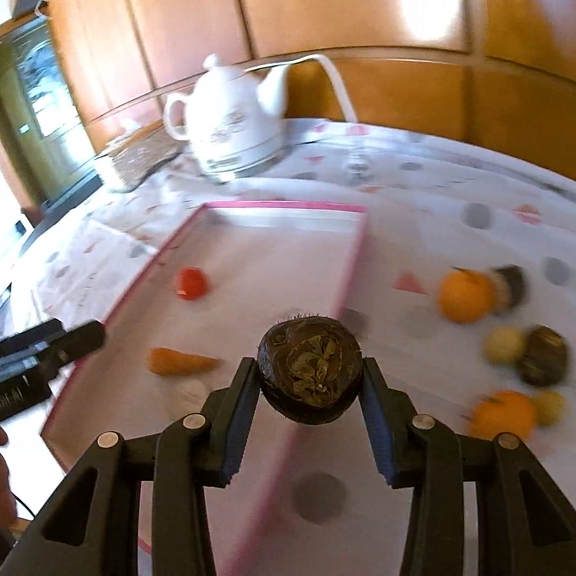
Left/right direction to push the small tan round fruit at pixel <505, 341> to the white teapot: left.
Left/right direction to push the dark brown fruit at pixel <309, 359> to the small tan round fruit at pixel <505, 341>: right.
the tray at pixel <275, 261> is the destination; in depth from the camera, the dark brown fruit at pixel <309, 359> goes farther
Pushing the small tan round fruit at pixel <505, 341> to the dark brown fruit at pixel <309, 359> moves it, in depth from the camera, closer
Since the small tan round fruit at pixel <505, 341> won't move, the tray at pixel <275, 261> must go to the right in the image to meet it.
toward the dark brown fruit at pixel <309, 359>, the camera-relative depth direction for the white teapot: closer
Along the image's vertical axis, the white teapot is displaced from the small tan round fruit at pixel <505, 341> in this direction: up.
Vertical direction of the dark brown fruit at pixel <309, 359> from the tray at pixel <275, 261> in the frame: down
